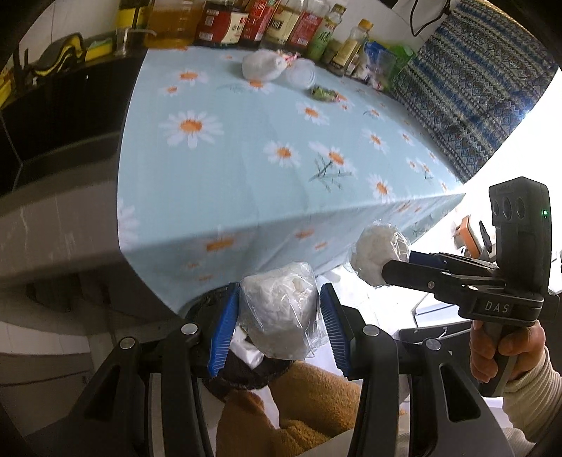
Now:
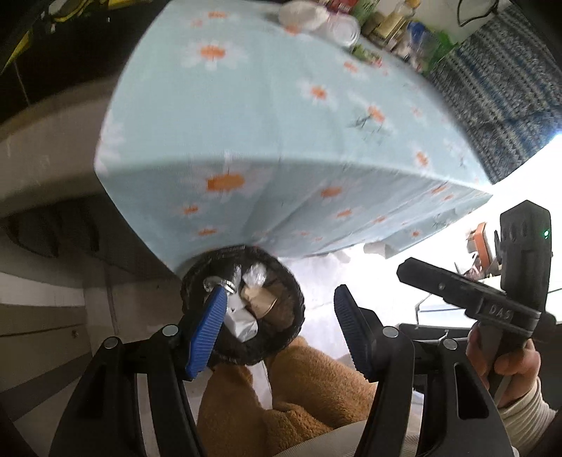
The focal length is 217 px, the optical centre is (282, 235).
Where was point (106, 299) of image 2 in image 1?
[111, 344]
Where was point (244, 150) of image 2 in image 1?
[231, 222]
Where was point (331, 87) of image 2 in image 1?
[294, 143]
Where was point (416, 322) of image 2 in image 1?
[415, 325]
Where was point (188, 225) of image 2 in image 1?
[190, 276]
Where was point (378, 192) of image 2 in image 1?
[346, 225]
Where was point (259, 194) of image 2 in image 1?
[246, 247]
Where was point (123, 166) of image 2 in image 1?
[142, 244]
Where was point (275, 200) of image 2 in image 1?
[260, 248]
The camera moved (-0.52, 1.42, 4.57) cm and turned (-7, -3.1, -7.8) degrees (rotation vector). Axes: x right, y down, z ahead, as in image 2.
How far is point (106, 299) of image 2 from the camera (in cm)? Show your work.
In image 1: (111, 344)
Lens distortion: too large to triangulate
Estimated depth ≈ 66.5 cm
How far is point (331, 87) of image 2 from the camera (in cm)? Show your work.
In image 1: (294, 143)
Lens distortion: too large to triangulate
Estimated depth ≈ 17.3 cm
